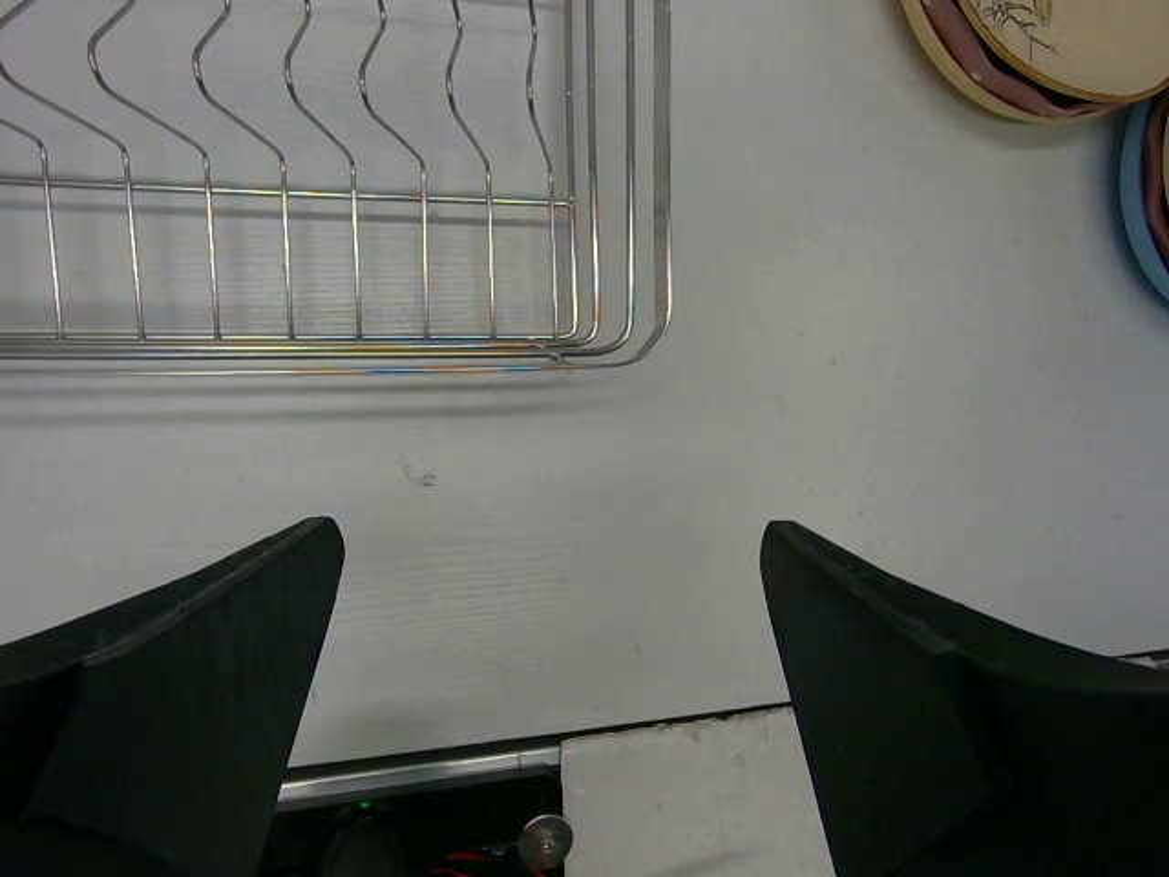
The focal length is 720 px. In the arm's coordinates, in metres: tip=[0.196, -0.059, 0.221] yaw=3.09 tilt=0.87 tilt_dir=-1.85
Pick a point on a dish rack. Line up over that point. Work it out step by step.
Dish rack: pixel (448, 205)
Going straight down, the gripper lands at: (454, 465)
Error right in the image ≈ -0.004 m
Error up in the image ≈ 0.126 m
Image right, in the arm's axes = (cos(yaw), sin(yaw)) = (cos(3.09), sin(3.09)) = (-0.999, 0.052)
Image up, in the arm's axes = (-sin(yaw), cos(yaw)) = (-0.052, -0.999)
Move = error right × image right + error up × image up = -0.004 × (-0.999, 0.052) + 0.126 × (-0.052, -0.999) = (-0.003, -0.126) m
Goal = tip + move = (0.196, -0.059) + (-0.003, -0.126) = (0.193, -0.185) m
Distance to move = √((-0.003)² + (-0.126)²) = 0.126 m
Lined up before the move (within 0.02 m)? 0.126 ≥ 0.02, so no
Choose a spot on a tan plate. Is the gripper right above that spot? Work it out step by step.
Tan plate: pixel (1093, 50)
Going straight down, the gripper lands at: (454, 465)
Error right in the image ≈ 0.337 m
Error up in the image ≈ 0.226 m
Image right, in the arm's axes = (cos(yaw), sin(yaw)) = (cos(3.09), sin(3.09)) = (-0.999, 0.052)
Image up, in the arm's axes = (-sin(yaw), cos(yaw)) = (-0.052, -0.999)
Move = error right × image right + error up × image up = 0.337 × (-0.999, 0.052) + 0.226 × (-0.052, -0.999) = (-0.348, -0.208) m
Goal = tip + move = (0.196, -0.059) + (-0.348, -0.208) = (-0.152, -0.267) m
Distance to move = √((-0.348)² + (-0.208)²) = 0.405 m
Lined up (within 0.02 m)? 0.405 ≥ 0.02, so no
